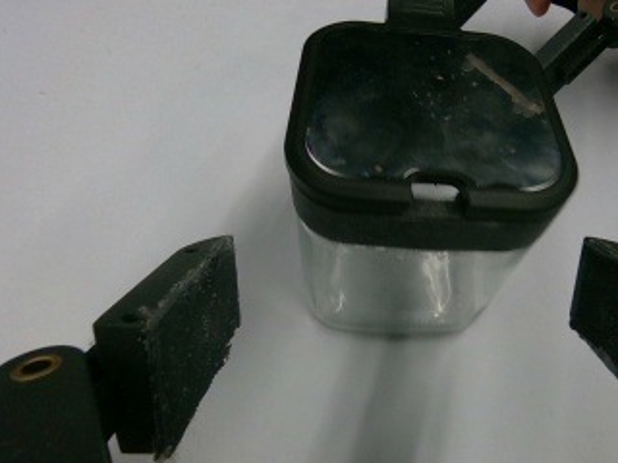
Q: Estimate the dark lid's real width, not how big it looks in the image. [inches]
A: 2.9 inches
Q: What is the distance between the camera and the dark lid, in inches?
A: 4.5 inches
